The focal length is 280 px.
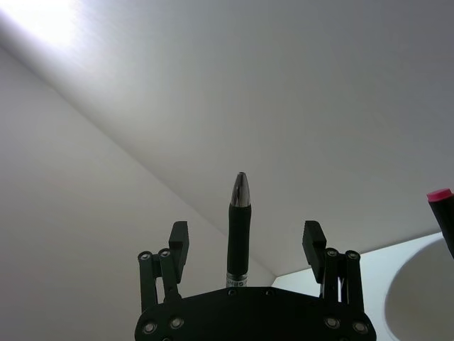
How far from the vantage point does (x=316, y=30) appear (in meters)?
0.318

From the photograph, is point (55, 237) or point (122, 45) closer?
point (122, 45)

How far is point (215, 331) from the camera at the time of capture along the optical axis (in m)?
0.101

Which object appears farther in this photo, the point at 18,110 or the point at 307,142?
the point at 18,110

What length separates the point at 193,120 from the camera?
0.591m

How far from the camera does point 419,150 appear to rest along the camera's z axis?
0.340m

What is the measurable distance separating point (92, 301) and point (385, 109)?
0.783 meters

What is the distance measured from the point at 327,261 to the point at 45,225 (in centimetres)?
83.1

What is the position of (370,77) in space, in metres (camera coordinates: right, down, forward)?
(0.163, -0.107, 0.316)

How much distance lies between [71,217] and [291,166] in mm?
640

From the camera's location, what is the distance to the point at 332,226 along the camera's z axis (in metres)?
0.552

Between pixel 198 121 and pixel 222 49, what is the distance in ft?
0.620

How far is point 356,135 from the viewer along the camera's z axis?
0.380m

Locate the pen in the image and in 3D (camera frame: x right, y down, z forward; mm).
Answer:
[240, 227], at (6, 28, 137)

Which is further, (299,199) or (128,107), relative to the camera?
(128,107)

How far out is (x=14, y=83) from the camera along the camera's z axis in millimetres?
893

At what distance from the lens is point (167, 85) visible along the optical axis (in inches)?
21.97

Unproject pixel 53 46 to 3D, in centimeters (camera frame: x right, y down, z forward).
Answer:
(-47.5, -33.7, 75.0)
